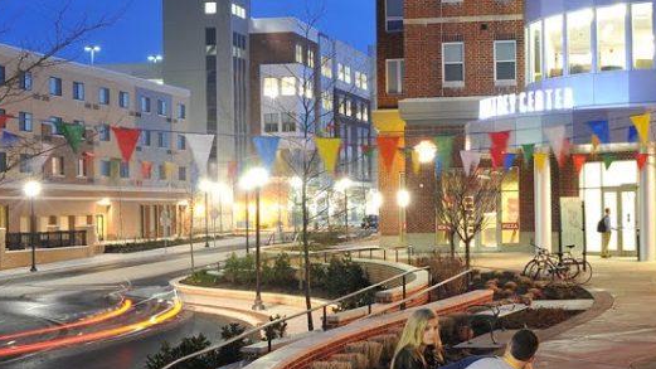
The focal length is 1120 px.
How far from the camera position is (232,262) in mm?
36698

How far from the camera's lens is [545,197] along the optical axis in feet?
135

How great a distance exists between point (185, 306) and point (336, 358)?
18932 millimetres

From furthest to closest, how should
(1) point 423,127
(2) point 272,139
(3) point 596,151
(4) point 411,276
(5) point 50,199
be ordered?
1. (5) point 50,199
2. (1) point 423,127
3. (3) point 596,151
4. (2) point 272,139
5. (4) point 411,276

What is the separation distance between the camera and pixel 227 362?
15.1m

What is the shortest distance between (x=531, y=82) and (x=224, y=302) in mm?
16592

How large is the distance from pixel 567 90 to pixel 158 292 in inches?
622

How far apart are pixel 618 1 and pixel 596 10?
981 mm

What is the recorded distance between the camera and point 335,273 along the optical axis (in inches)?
1231

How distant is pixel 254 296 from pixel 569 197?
55.4 ft

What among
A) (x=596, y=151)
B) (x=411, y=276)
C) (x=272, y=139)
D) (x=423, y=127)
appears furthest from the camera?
(x=423, y=127)

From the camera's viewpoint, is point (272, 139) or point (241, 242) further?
point (241, 242)

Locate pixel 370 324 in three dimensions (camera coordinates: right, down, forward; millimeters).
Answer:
(617, 1979, 15930)

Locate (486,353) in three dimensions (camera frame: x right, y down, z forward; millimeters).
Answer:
(2194, 2338, 15369)

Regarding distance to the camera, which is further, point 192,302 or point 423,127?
point 423,127

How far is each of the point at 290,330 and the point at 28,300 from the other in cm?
1603

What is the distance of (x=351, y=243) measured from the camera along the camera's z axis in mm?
65666

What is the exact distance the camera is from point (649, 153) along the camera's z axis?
125 ft

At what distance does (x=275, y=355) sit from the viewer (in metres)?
12.5

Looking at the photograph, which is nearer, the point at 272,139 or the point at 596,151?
the point at 272,139

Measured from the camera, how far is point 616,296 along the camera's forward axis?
25.0m

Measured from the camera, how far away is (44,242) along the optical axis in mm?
56846

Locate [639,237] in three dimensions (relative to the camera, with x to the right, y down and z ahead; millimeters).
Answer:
(10966, 1886, 38545)
